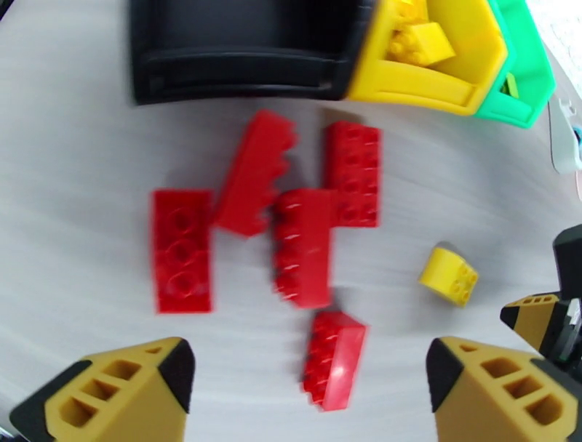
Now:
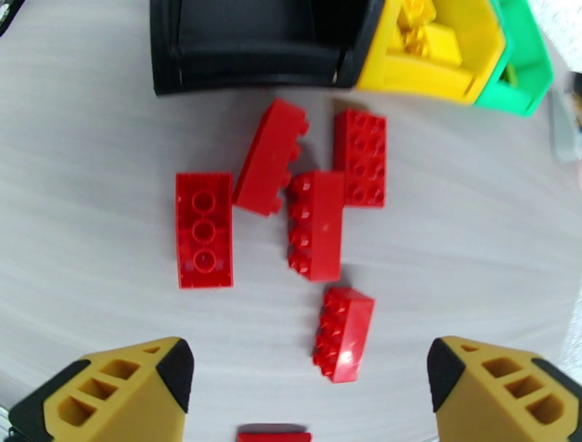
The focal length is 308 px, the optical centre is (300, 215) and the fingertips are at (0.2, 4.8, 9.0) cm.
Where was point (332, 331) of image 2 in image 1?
[321, 359]
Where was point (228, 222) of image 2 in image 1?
[208, 243]
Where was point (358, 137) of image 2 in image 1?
[350, 151]
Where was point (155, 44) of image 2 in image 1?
[134, 49]
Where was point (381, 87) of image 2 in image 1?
[374, 97]
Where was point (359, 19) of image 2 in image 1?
[348, 24]
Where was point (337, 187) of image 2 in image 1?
[327, 205]
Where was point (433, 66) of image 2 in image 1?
[430, 75]
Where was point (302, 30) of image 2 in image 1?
[291, 34]
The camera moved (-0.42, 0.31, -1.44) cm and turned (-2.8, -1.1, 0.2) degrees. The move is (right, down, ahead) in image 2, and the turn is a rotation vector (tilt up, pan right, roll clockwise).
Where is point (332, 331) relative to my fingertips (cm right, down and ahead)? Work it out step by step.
In image 1: (321, 359)
Lens distortion: too large to triangulate
Depth ≈ 19.0 cm
Right of the camera ≈ 2.1 cm
Down from the camera ≈ 7.6 cm
Offset = (right, down, depth) - fingertips = (2.1, 7.6, 19.0) - (0.2, 4.8, 9.0) = (1.9, 2.8, 10.0) cm
Between the fingers? no
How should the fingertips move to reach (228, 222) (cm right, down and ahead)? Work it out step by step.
In image 1: (208, 243)
Lens distortion: small, but the parallax is too slight for a reliable depth
Depth ≈ 16.5 cm
Right of the camera = (x - centre x) × depth / focal length = (228 - 300) × 16.5 / 308 = -3.9 cm
Down from the camera = (y - centre y) × depth / focal length = (222 - 215) × 16.5 / 308 = 0.4 cm
Offset = (right, down, depth) - fingertips = (-3.9, 0.4, 16.5) - (0.2, 4.8, 9.0) = (-4.1, -4.4, 7.5) cm
Between the fingers? no
